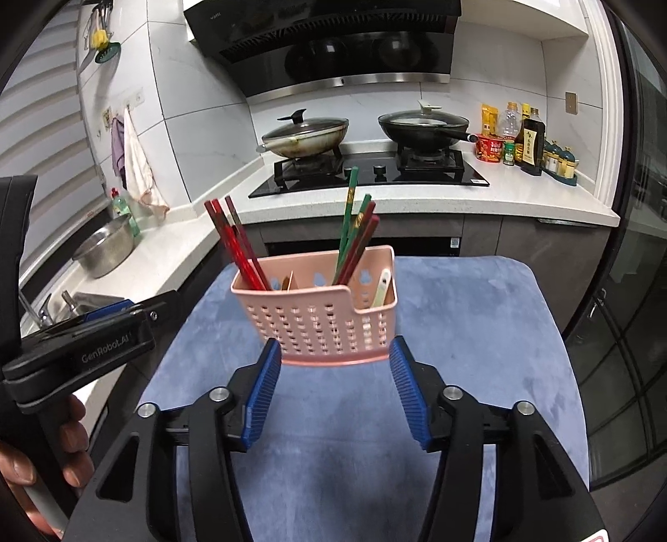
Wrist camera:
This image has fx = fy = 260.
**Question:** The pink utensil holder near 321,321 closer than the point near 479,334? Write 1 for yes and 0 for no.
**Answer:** 1

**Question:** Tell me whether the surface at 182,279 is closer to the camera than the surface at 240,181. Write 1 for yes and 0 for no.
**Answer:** 1

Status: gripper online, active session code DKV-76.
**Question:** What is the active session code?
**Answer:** The active session code is DKV-76.

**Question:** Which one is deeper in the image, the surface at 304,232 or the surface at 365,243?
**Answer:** The surface at 304,232.

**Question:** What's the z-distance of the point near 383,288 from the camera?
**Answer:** About 321 mm.

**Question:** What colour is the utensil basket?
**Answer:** The utensil basket is pink.

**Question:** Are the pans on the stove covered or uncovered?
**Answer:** Both pans on the stove are covered with lids.

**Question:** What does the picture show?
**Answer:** A gripper faces a utensil basket holding chopsticks on a table in a kitchen, with a stove and counters behind it.

